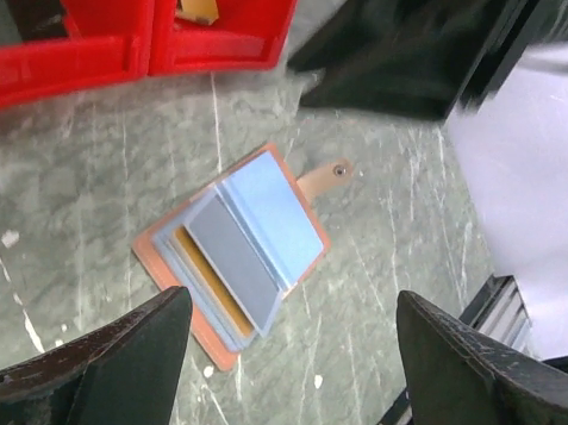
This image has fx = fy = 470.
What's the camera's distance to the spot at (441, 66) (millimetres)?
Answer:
230 millimetres.
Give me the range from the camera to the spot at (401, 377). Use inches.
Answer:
17.7 inches.
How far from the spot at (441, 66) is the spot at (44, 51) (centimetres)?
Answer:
19.3 centimetres.
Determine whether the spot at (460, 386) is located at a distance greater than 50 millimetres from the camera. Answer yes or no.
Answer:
Yes.
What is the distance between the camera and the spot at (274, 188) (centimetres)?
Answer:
37.2 centimetres.
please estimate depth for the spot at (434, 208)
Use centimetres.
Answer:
58.4 centimetres.
